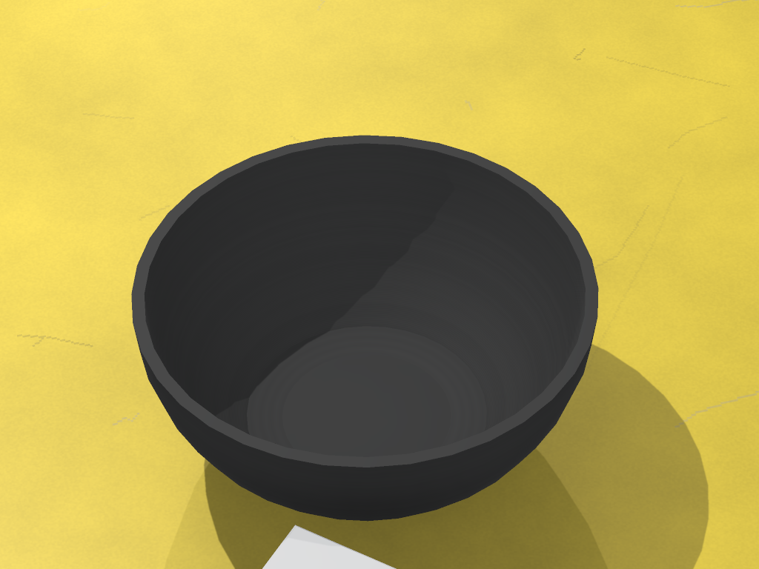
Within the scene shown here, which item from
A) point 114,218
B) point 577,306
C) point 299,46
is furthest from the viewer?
point 299,46

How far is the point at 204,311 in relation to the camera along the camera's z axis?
641mm

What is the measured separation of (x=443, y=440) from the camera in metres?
0.634

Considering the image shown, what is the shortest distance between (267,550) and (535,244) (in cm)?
9.9

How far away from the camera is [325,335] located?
25.91 inches

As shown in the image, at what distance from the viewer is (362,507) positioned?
1.925ft

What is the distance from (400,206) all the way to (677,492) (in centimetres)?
9.9

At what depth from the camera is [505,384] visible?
64.0cm

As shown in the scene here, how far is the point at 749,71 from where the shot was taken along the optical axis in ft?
2.416

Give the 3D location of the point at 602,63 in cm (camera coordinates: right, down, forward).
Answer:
(6.3, -6.2, 73.9)

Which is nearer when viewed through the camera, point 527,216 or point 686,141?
point 527,216

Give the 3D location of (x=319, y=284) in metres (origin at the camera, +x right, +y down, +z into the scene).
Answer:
(-0.015, 0.000, 0.659)

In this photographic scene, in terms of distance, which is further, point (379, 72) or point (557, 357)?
point (379, 72)

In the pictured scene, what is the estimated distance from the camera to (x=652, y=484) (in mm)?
630

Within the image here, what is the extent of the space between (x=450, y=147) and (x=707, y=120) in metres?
0.107

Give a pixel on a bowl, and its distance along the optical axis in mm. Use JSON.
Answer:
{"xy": [365, 323], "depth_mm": 660}

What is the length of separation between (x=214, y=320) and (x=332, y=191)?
0.144 feet

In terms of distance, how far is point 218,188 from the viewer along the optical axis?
0.637 metres
